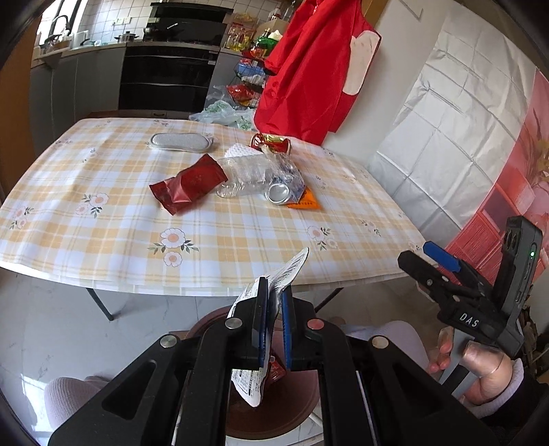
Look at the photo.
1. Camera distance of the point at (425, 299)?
35.9 inches.
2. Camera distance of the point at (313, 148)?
29.9 inches.
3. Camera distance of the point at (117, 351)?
18.0 inches.
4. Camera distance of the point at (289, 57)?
20.9 inches.
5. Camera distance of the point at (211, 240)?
12.4 inches.
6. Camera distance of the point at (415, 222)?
33.4 inches.
